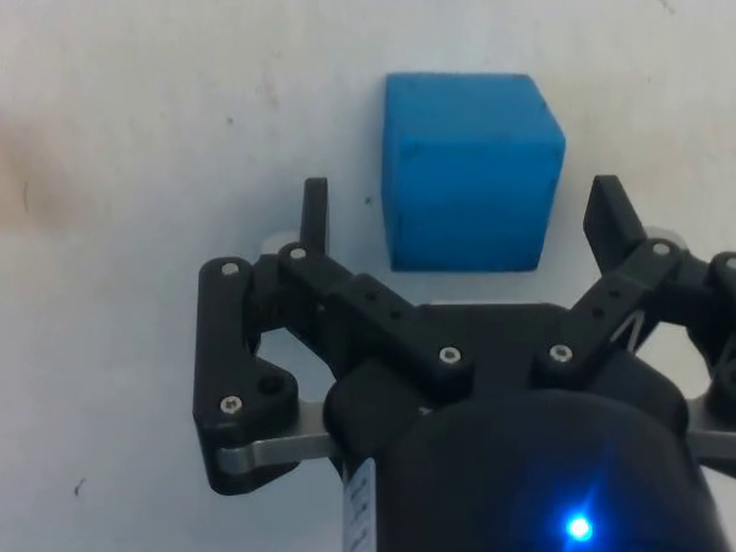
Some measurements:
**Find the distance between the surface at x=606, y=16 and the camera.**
About 24.9 centimetres

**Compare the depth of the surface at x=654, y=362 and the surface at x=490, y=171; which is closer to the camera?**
The surface at x=490, y=171

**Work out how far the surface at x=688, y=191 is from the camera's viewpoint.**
About 29.3 centimetres

